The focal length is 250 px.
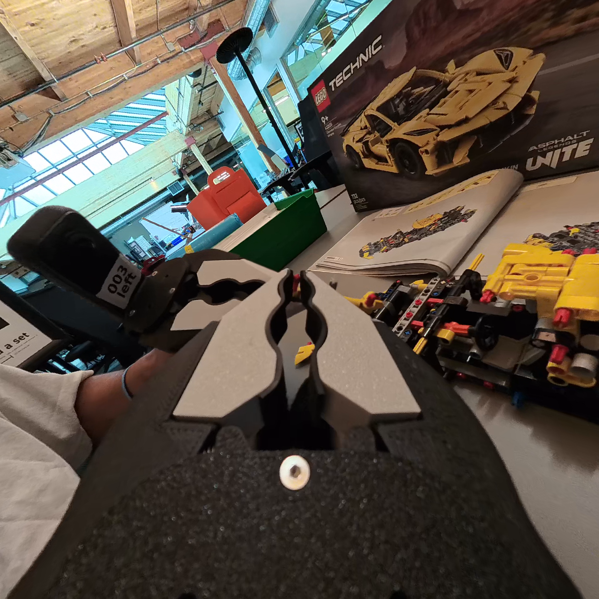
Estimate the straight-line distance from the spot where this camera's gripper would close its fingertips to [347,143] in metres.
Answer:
0.46

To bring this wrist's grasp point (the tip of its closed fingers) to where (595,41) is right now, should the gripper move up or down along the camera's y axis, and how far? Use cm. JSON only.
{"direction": "up", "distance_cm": 22.1}

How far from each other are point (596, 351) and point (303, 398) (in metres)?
0.20

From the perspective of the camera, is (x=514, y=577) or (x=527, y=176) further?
(x=527, y=176)

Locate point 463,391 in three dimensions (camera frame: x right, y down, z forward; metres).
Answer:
(0.112, 0.063, 0.172)

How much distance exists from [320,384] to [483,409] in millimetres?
147

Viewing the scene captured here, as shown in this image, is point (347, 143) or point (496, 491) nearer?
point (496, 491)

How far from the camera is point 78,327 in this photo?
1.07m

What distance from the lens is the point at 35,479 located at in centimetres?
22.6

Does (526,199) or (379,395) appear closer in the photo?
(379,395)

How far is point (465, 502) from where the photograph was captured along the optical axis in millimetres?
46

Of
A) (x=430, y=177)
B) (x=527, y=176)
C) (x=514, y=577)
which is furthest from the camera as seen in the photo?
(x=430, y=177)

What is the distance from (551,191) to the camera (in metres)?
0.28

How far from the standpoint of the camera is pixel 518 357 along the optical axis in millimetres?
151

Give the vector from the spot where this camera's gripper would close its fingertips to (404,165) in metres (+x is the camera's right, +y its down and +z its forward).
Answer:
(0.182, -0.217, 0.282)

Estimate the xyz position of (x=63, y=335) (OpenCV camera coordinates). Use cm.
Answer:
(-50.0, 7.6, 53.3)

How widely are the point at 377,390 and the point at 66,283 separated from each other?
0.682 feet

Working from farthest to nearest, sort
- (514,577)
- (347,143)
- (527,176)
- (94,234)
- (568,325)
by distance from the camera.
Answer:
(347,143), (527,176), (94,234), (568,325), (514,577)

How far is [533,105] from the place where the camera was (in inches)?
11.09

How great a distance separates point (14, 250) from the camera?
0.15 metres

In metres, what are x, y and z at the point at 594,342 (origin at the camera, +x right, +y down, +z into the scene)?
(0.143, 0.021, 0.122)

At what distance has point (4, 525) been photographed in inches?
7.47

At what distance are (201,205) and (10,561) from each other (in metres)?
1.48

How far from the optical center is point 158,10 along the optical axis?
3.71 metres

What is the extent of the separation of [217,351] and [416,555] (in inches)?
2.63

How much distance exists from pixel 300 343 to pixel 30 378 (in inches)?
13.65

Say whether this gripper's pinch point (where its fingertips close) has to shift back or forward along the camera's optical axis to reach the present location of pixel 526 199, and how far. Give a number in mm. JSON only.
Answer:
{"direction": "forward", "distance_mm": 139}
